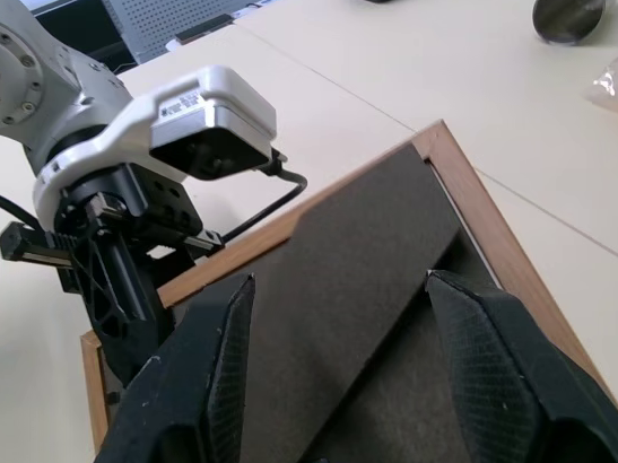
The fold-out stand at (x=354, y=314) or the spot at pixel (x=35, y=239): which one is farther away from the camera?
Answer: the spot at pixel (x=35, y=239)
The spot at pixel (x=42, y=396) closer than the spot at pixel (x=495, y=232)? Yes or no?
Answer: no
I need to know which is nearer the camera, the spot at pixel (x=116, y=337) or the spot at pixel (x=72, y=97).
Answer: the spot at pixel (x=116, y=337)
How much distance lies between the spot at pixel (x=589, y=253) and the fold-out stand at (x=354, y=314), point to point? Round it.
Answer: 20 cm
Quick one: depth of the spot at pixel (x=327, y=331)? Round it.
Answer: 13 cm
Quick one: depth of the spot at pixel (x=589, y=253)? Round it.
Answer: 26 cm
